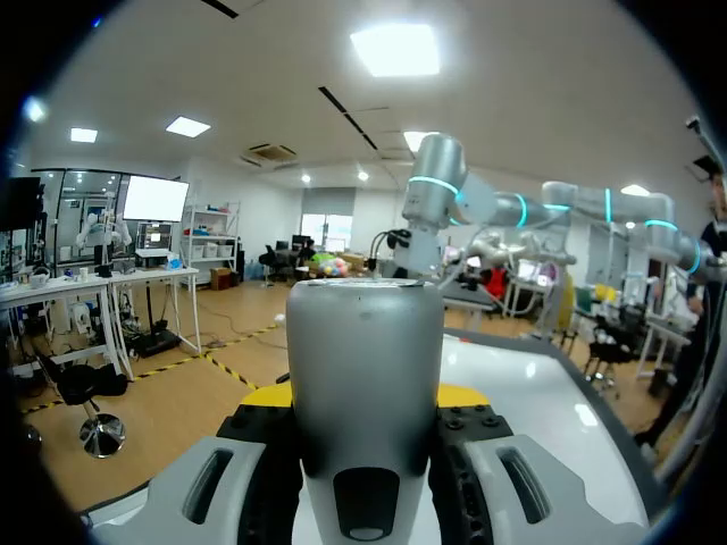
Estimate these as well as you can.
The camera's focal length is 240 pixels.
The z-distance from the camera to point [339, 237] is 5.271 m.
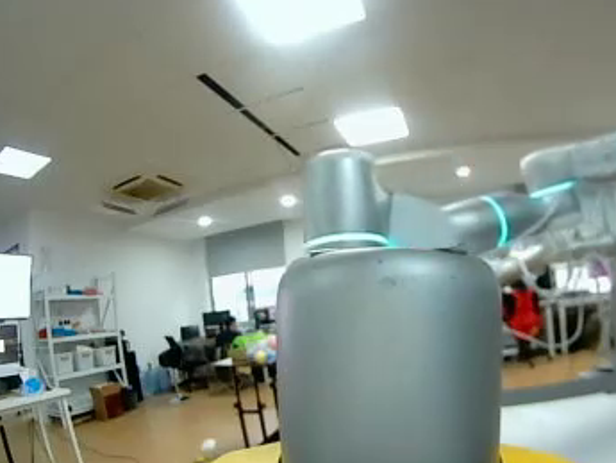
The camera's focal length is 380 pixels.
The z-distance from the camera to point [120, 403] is 3.822 m.
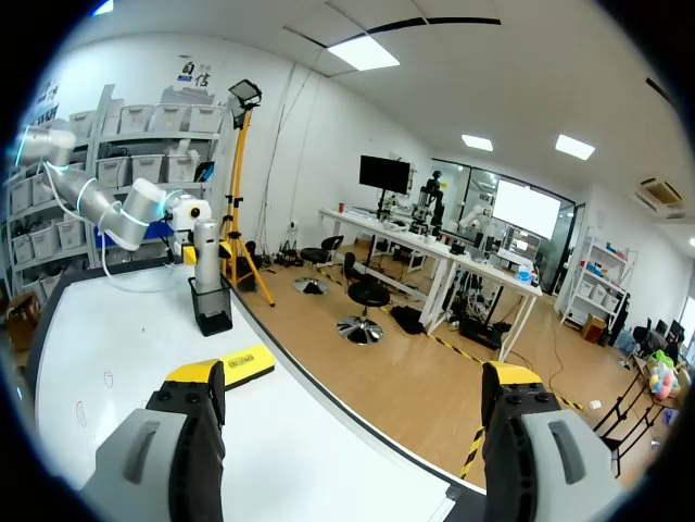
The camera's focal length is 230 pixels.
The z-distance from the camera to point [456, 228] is 3.079 m.
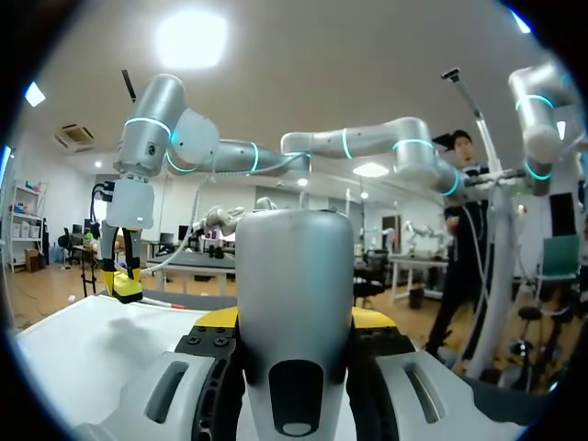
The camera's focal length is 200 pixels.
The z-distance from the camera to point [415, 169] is 0.422 m.
